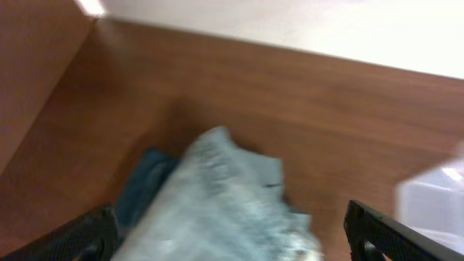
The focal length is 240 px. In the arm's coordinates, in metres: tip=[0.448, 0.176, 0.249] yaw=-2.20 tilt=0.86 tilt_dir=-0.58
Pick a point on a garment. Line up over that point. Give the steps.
Garment: pixel (218, 217)
Spot straight below the gripper: (238, 225)
Error right in the picture ≈ -0.022 m
Error up in the picture ≈ 0.008 m
Picture right, in the arm's axes = (cos(yaw), sin(yaw)) = (cos(-2.20), sin(-2.20)) = (-0.589, -0.808)
Picture up, in the arm's axes = (-sin(yaw), cos(yaw)) = (0.808, -0.589)
Move = error right × picture right + error up × picture up = -0.022 × (-0.589, -0.808) + 0.008 × (0.808, -0.589) = (0.019, 0.013) m
Goal = tip + move = (0.448, 0.176) + (0.019, 0.013) = (0.467, 0.189) m
Distance to move = √(0.019² + 0.013²) = 0.023 m
Already lined up (within 0.02 m)? 0.023 ≥ 0.02, so no
